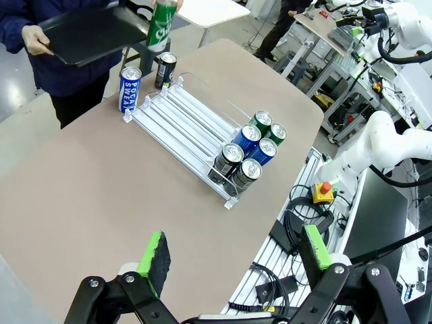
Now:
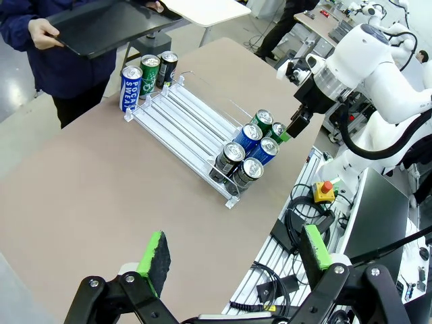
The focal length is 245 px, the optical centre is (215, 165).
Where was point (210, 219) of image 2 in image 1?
[209, 219]
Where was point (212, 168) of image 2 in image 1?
[211, 169]
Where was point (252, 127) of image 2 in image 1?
[250, 128]
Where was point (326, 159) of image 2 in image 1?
[325, 160]
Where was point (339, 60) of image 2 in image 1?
moved
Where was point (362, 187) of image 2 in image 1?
[361, 188]
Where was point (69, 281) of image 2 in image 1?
[68, 281]
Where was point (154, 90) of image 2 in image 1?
[153, 90]
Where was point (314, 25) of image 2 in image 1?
[313, 26]
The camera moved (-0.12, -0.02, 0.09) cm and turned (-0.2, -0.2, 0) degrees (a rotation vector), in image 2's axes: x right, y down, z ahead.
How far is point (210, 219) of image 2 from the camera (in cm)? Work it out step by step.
Match in image 1: (209, 219)
Lens distortion: small
With the camera's turn undone = (209, 219) rotated by (0.2, 0.2, 0) degrees = (210, 218)
Disparity in y = 218 - 219 = -1 px, too small to triangulate
Depth by eye ≈ 58.8 cm
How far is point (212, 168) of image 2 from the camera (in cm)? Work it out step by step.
Match in image 1: (211, 169)
Lens distortion: small
With the camera's turn undone = (211, 169) rotated by (0.2, 0.2, 0) degrees = (212, 168)
Disparity in x = 212 - 212 = 0 px, too small to triangulate
Depth by eye ≈ 60.9 cm
